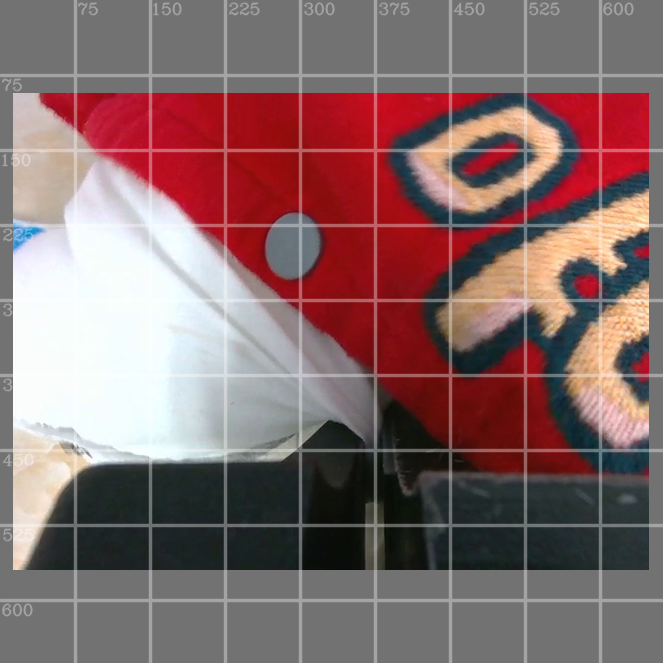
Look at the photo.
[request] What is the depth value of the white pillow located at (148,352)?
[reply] Roughly 5.5 inches.
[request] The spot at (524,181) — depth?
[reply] About 4.0 inches.
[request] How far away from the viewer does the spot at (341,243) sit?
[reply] The depth is 4.3 inches.
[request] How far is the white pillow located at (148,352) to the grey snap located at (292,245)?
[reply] Close to 2.4 inches.
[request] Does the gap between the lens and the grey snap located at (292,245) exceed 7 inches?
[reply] No.
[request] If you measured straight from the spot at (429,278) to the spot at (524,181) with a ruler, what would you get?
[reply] I get 1.3 inches.
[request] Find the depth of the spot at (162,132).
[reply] That's 4.8 inches.
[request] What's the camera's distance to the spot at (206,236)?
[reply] Estimated at 4.8 inches.
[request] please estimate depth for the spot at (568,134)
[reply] I'd say 4.0 inches.
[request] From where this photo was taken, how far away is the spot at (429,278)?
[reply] It's 4.0 inches away.
